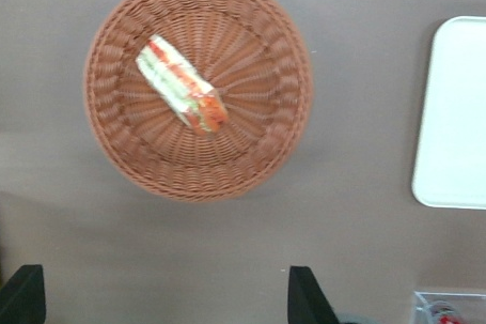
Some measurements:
1. Give the vertical distance between the gripper's pointing direction and the sandwich seen at (182, 83) in the hand-mounted camera view. Use centimeters. No need to be exact. Answer in JSON. Count up as positive.
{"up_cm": 6}
2. Along the direction of approach, how far does the sandwich seen at (182, 83) lie ahead of the tips (centimeters)? No need to be exact. Answer in JSON.
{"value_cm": 34}
